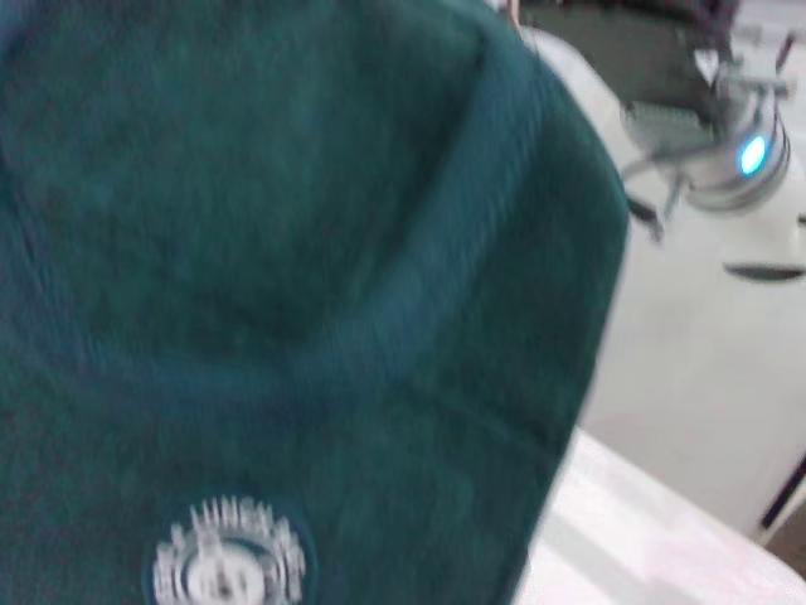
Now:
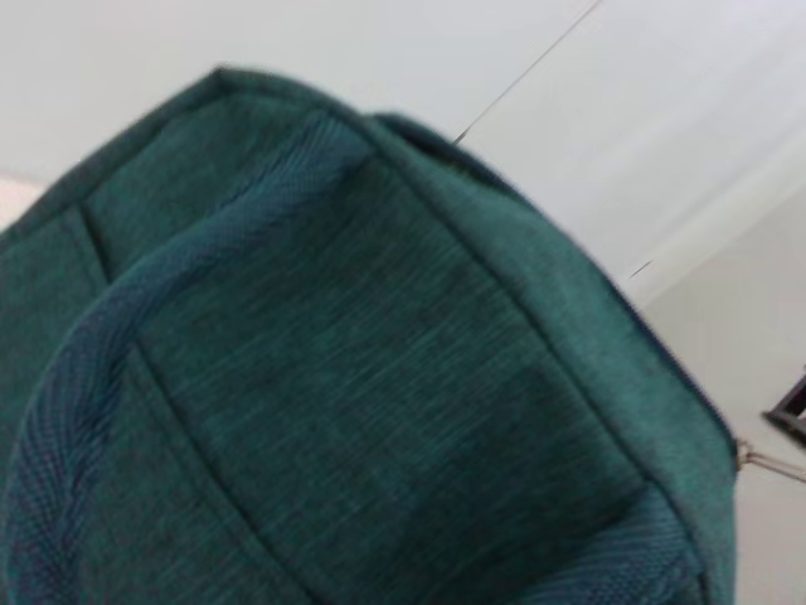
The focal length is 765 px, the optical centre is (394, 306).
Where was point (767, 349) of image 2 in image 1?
[640, 261]
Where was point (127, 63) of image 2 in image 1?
out of view
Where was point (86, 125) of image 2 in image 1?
out of view
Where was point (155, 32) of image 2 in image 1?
out of view
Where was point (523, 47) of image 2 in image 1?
out of view
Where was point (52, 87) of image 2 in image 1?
out of view
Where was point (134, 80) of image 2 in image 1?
out of view
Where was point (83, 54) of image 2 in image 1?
out of view
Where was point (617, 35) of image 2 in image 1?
out of view
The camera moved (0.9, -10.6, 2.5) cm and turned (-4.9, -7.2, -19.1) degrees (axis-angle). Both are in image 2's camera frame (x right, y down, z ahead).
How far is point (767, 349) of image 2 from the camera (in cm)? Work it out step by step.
Same point in image 1: (640, 261)
Lens distortion: small
Corrected for the turn = (640, 261) rotated by (4.9, 7.2, 19.1) degrees = (763, 297)
Parallax in y = 297 - 349 = -52 px
Pixels from centre = 297 - 306 = -9 px
Depth = (focal length · move down - pixels from centre · move ahead) / parallax = (765 · (-10.6) - (-9) · 2.5) / (-52) = (-8109 - (-22.5)) / (-52) = -8086.5 / (-52) = 155.5 cm
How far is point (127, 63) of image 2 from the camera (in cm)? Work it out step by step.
Same point in image 1: out of view, so can't triangulate
Depth by eye ≈ 37.6 cm
